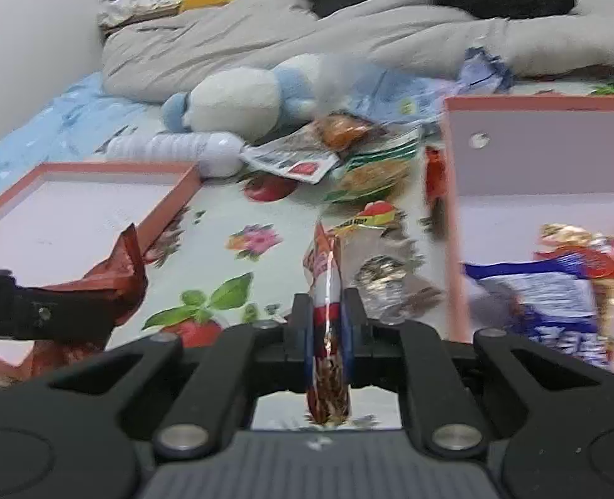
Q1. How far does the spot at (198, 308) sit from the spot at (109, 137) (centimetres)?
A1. 51.7 cm

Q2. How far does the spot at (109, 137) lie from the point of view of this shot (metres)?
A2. 0.789 m

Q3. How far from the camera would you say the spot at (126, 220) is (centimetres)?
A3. 55.9 cm

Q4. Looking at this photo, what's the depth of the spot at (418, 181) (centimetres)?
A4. 53.8 cm

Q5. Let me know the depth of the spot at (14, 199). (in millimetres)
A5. 632 mm

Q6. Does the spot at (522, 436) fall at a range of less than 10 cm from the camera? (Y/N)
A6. Y

